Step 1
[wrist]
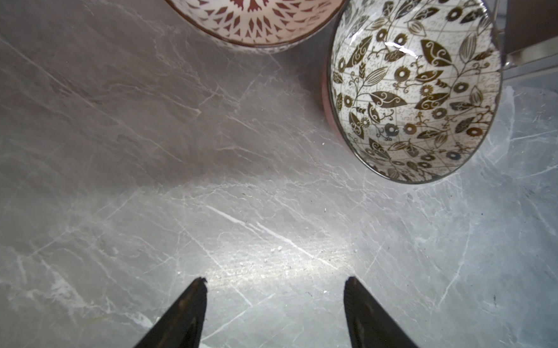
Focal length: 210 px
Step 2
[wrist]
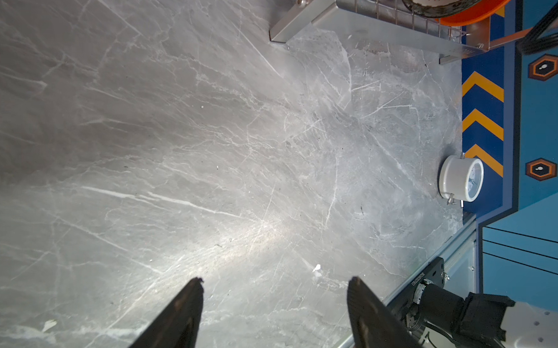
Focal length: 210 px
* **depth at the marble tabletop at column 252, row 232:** 0.224 metres.
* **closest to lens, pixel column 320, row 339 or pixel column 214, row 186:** Pixel column 214, row 186.
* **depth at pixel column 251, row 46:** 0.206 metres.
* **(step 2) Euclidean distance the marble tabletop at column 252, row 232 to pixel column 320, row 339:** 0.186 metres.
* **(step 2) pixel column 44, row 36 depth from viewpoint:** 0.133 metres.
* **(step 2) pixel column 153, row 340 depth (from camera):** 0.063 metres.
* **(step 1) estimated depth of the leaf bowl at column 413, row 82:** 0.168 metres.
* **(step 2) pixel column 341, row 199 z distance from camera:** 0.291 metres.
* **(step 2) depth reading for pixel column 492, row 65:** 0.482 metres.
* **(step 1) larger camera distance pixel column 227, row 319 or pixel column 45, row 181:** Pixel column 227, row 319.
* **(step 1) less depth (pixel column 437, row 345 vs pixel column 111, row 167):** Pixel column 111, row 167.
